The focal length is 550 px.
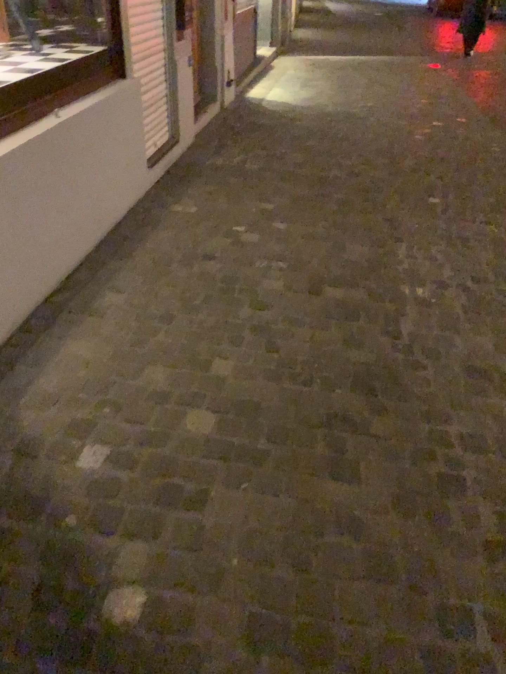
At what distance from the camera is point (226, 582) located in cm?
134

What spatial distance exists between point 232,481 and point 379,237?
207 centimetres

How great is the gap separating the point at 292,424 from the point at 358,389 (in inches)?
13.0

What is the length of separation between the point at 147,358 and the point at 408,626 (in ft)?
4.08

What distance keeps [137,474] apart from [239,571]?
0.42 meters

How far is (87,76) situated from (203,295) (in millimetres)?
1316

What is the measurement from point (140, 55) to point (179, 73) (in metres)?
0.90

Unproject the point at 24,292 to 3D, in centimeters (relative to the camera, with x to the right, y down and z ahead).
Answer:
(-91, -15, 222)

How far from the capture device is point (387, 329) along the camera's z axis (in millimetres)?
2391

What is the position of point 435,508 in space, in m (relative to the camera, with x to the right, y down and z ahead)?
(0.52, 0.51, 1.58)

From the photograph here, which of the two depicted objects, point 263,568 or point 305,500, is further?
point 305,500

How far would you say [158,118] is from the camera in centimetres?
370

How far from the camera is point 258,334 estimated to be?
2.28m

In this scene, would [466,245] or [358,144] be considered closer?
[466,245]

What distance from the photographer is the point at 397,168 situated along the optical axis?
4.41 m

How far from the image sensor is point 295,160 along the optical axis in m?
4.43

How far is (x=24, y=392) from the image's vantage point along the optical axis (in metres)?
1.88

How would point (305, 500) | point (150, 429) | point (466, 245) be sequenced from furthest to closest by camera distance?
point (466, 245) → point (150, 429) → point (305, 500)

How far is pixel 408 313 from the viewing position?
2516 mm

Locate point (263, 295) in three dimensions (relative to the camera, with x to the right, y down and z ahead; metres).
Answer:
(0.05, -0.16, 2.56)

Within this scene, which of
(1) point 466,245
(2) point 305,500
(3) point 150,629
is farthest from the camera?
(1) point 466,245

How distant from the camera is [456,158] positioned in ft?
15.5

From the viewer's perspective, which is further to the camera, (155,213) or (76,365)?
(155,213)
